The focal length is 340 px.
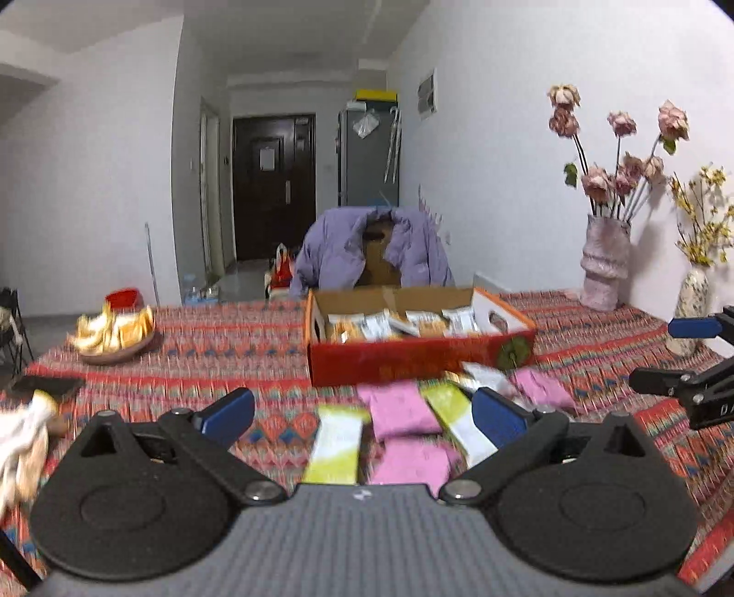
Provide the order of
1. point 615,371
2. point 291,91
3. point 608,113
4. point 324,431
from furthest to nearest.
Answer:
point 291,91 > point 608,113 > point 615,371 > point 324,431

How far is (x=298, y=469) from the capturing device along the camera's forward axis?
30.0 centimetres

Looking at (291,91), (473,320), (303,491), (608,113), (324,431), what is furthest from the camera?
(291,91)

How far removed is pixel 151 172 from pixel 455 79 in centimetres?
236.0

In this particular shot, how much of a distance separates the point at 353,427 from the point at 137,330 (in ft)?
1.398

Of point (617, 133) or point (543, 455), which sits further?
point (617, 133)

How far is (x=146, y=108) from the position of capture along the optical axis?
2.036m

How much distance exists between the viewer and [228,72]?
3515 millimetres

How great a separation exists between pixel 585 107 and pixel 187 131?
10.040 feet

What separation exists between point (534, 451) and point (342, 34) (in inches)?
153.53

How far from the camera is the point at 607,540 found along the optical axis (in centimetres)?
3.5

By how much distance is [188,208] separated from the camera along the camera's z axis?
2804 mm

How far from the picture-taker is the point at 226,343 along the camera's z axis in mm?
558

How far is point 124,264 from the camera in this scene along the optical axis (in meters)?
2.428

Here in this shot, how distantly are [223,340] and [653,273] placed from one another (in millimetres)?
1015

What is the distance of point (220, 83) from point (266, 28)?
117.8 centimetres

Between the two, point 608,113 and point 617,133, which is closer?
point 617,133

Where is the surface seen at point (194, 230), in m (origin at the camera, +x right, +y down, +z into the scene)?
(-1.665, -0.738, 2.999)

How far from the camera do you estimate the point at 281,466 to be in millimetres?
302

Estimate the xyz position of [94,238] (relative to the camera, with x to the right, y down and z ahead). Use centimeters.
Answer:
(-238.3, -59.4, 228.0)

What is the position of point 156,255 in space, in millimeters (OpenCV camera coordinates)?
(-1745, -423, 2475)

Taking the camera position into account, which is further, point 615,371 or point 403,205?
point 403,205

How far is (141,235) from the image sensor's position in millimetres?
2390
